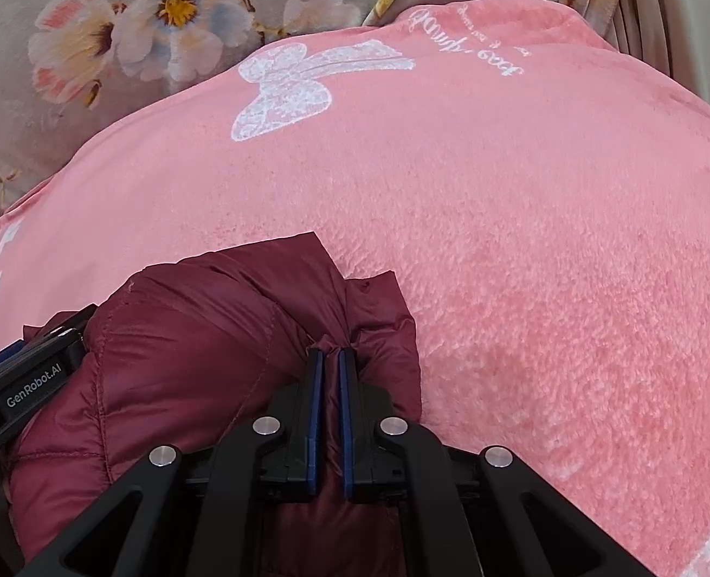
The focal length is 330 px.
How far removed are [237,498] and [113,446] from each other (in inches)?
2.63

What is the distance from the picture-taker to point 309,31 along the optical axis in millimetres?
425

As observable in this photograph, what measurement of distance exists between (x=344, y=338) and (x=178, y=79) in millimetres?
537

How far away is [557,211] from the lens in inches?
5.83

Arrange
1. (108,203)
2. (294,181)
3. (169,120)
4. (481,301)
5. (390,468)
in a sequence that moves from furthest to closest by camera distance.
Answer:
(169,120) → (108,203) → (294,181) → (481,301) → (390,468)

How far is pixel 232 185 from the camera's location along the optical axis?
0.24 meters

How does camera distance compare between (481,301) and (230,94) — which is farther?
(230,94)

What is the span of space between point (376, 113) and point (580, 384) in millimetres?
237

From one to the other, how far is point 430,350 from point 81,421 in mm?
136

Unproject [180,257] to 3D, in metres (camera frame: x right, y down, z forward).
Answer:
(-0.113, -0.020, 0.197)

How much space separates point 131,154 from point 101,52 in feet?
0.69

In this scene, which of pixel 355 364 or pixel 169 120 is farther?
pixel 169 120

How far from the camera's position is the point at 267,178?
0.23 m

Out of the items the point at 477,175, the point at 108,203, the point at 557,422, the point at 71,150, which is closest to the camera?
the point at 557,422

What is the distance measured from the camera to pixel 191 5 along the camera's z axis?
312 millimetres

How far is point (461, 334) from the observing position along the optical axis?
0.404 feet

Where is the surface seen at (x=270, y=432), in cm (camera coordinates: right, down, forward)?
(-2.0, 3.5, 7.5)

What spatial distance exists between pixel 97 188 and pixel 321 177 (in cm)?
31.6

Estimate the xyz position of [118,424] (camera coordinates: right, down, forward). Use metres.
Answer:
(-0.079, 0.047, 0.087)

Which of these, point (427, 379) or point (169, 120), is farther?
point (169, 120)

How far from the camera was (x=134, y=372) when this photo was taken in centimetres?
9.5

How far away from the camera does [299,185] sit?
0.691 ft

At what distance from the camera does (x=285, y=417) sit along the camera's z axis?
0.08 m
